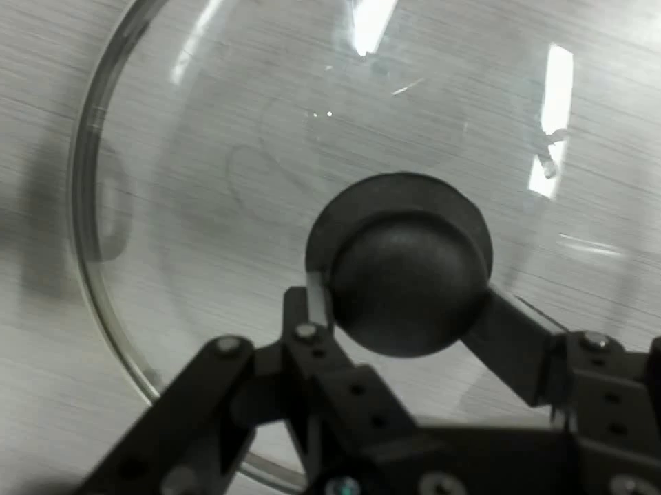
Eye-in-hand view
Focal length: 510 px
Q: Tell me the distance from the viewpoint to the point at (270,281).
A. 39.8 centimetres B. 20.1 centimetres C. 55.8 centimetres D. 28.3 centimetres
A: D
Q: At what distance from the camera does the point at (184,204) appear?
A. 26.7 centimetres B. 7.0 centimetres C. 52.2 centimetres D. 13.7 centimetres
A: A
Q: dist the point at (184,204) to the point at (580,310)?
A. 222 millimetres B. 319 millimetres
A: A
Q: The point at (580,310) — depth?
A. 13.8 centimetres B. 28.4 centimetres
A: B
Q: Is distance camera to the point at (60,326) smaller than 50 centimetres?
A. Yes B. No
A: A
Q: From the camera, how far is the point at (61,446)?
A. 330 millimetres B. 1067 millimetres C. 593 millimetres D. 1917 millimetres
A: A
